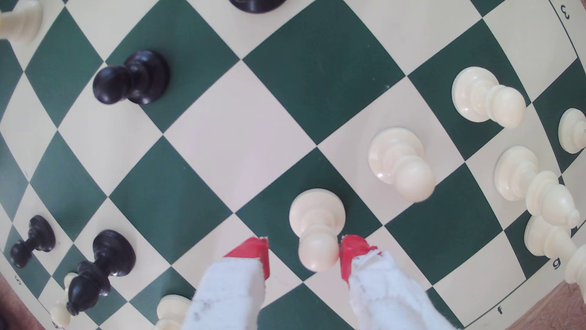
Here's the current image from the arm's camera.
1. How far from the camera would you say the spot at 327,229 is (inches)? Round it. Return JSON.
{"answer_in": 4}
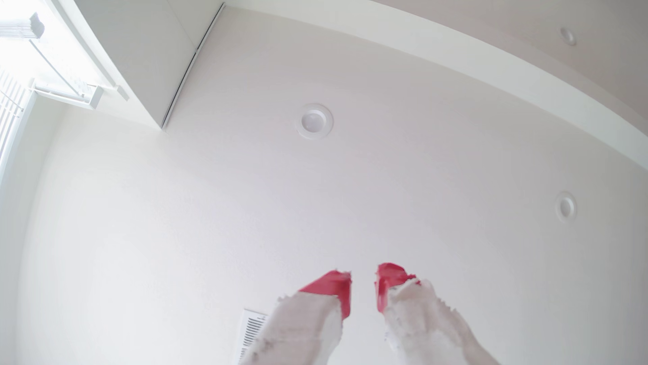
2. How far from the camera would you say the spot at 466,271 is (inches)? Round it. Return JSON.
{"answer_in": 33}
